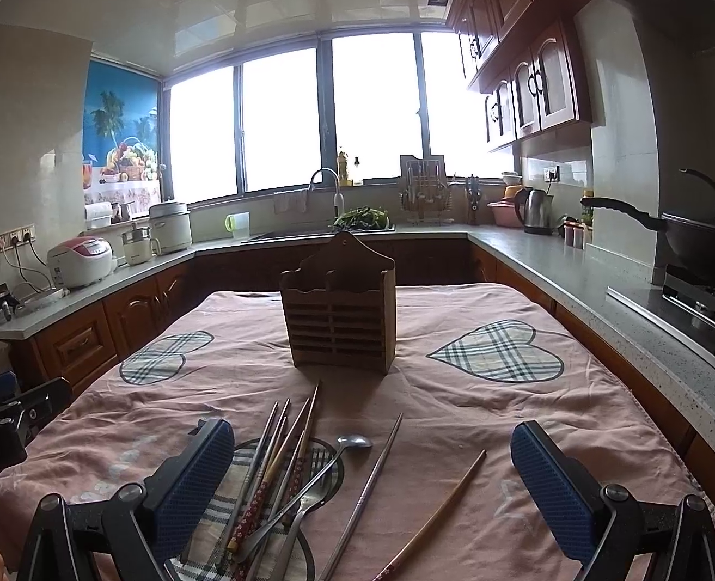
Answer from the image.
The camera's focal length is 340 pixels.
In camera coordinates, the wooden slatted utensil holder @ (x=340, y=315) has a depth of 44.0 cm.
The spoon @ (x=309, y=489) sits 25.2 cm from the camera.
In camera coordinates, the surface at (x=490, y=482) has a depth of 23.4 cm.
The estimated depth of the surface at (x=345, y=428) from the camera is 33.1 cm.
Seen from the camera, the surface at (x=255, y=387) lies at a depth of 42.5 cm.
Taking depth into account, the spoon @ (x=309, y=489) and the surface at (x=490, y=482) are 15.8 cm apart.
